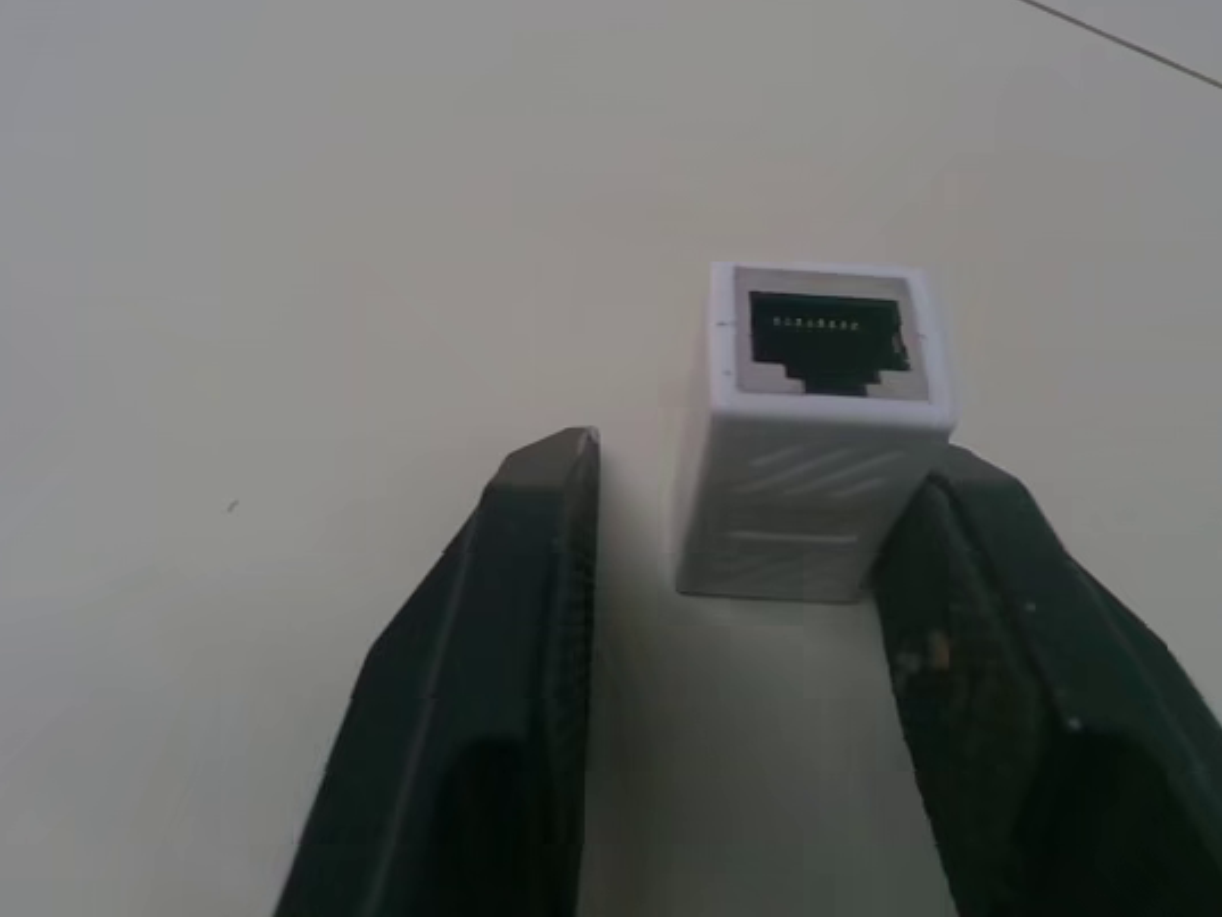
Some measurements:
> The white coupler length? Answer in millimetres.
34 mm.
> Looking at this photo, what's the depth of the white coupler? Answer in millimetres.
72 mm.
